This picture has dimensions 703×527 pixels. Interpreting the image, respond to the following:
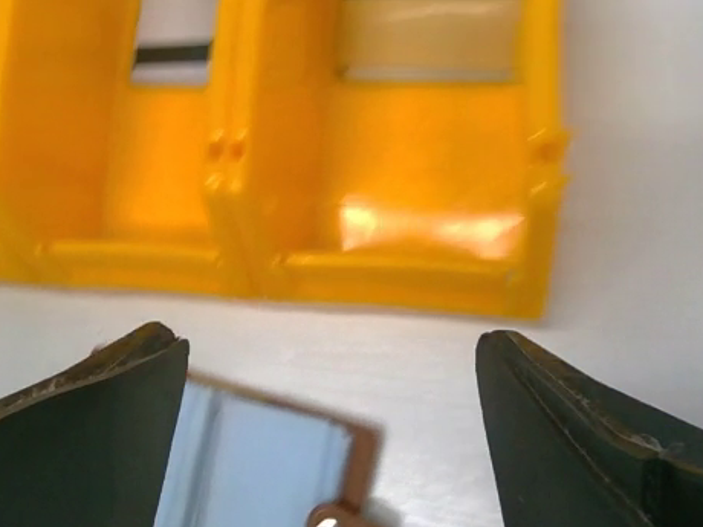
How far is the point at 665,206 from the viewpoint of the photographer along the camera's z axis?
281mm

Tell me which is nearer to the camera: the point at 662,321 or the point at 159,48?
the point at 662,321

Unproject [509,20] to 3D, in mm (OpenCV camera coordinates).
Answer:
(72, -110, 299)

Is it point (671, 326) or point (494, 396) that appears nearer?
point (494, 396)

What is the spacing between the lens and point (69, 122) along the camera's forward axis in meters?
0.325

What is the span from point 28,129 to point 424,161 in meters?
0.184

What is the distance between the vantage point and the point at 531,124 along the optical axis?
0.739 ft

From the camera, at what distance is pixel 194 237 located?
335 mm

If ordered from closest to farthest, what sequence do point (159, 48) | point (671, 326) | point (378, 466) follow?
point (671, 326), point (378, 466), point (159, 48)

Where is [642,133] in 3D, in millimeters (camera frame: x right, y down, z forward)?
(126, -56, 287)

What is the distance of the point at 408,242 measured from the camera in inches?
12.05

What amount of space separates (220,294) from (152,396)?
0.178m

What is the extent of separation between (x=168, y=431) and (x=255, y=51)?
0.162 metres

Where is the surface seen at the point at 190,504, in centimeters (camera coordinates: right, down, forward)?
(-7.9, 11.8, 31.9)

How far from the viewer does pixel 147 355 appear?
12.4 cm

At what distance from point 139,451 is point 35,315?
0.919ft

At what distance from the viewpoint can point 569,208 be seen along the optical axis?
29.2cm

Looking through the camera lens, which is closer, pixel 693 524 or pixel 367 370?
pixel 693 524

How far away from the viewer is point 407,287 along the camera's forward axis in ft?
0.878

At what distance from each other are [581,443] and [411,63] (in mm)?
250

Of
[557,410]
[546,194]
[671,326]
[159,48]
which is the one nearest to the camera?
[557,410]

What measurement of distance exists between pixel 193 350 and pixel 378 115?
0.491 feet

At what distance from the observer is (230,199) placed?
25.2cm
